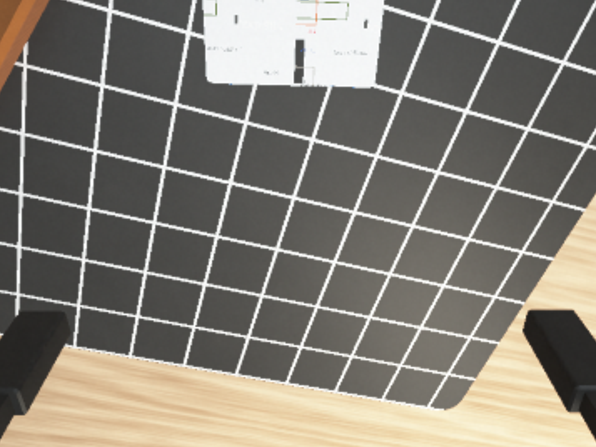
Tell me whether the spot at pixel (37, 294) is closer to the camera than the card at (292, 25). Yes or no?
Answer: no
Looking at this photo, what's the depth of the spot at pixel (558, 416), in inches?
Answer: 16 inches
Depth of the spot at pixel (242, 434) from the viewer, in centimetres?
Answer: 41 centimetres
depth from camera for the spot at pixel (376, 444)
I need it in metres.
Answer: 0.43 metres
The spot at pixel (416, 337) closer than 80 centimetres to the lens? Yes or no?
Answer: yes
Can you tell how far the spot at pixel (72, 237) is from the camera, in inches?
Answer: 12 inches
